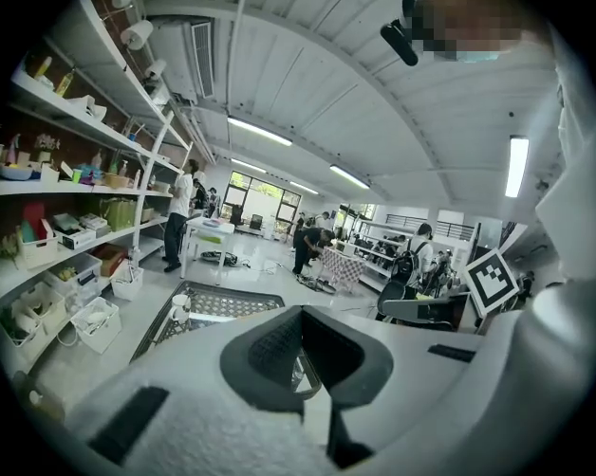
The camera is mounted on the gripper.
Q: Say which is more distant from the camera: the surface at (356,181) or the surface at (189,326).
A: surface at (356,181)
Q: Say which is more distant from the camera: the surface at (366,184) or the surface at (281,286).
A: surface at (366,184)
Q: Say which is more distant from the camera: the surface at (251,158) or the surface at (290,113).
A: surface at (251,158)
